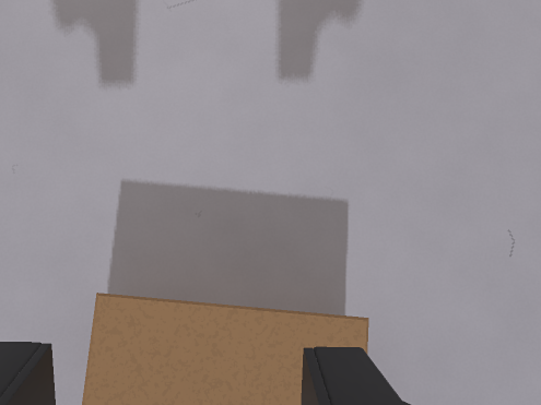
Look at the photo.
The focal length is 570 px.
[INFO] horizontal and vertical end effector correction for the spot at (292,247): 2.9 cm right, 0.4 cm up.
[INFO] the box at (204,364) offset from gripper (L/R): 0.3 cm right.
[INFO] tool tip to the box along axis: 4.1 cm.
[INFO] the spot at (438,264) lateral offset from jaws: 7.7 cm right.
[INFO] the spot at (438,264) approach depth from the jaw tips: 8.2 cm.
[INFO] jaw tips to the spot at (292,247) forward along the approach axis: 8.2 cm.
